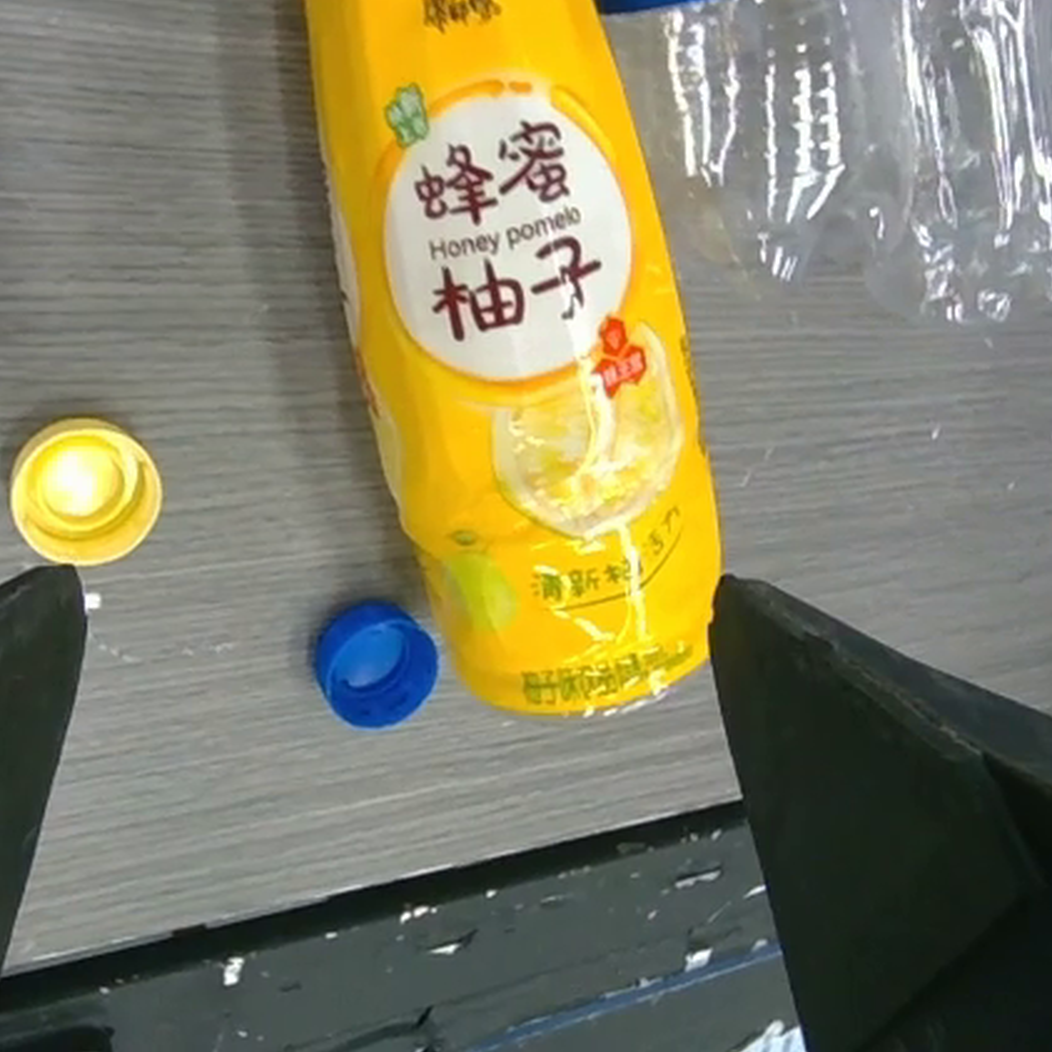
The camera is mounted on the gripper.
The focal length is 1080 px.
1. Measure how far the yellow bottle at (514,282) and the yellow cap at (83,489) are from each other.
10 cm
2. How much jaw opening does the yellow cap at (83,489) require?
3 cm
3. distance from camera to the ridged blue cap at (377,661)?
28 cm
